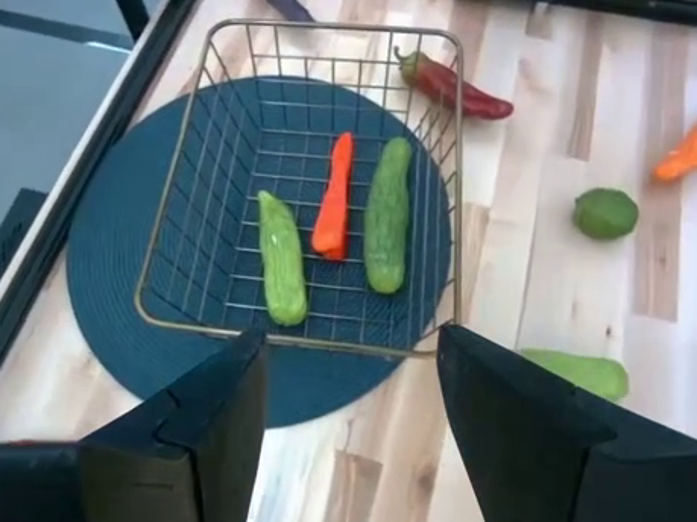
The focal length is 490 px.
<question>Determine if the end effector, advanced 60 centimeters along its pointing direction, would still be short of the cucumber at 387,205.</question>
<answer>Nope.</answer>
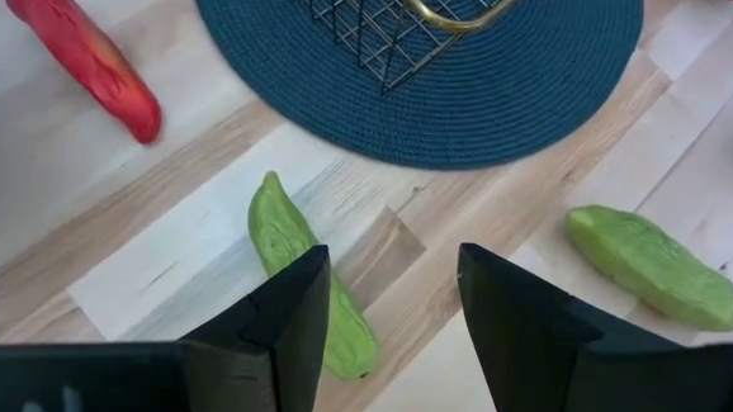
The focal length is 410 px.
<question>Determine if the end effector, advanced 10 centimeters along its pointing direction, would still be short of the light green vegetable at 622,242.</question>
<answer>Yep.</answer>
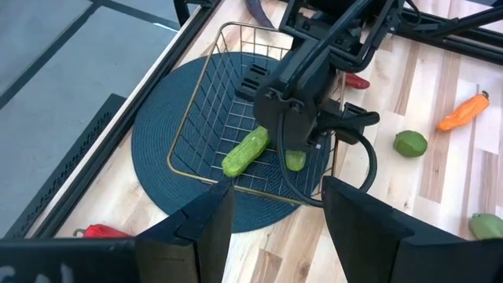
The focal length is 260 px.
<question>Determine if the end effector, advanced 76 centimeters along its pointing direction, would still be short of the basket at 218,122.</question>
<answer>Nope.</answer>
